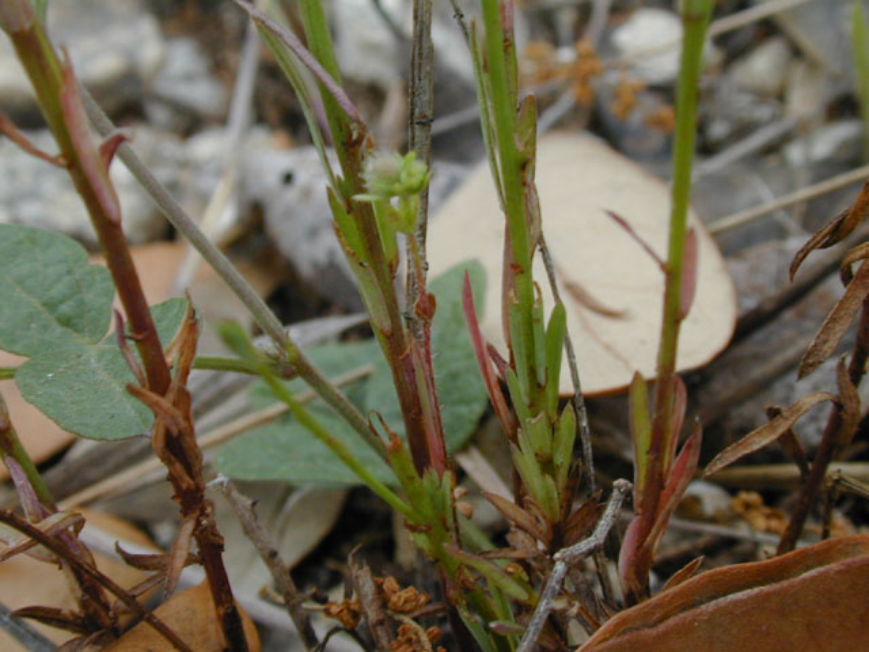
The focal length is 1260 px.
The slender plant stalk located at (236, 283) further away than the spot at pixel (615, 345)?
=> nope
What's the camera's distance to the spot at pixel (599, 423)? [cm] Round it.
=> around 22 centimetres
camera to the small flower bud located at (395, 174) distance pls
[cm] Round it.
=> around 15 centimetres
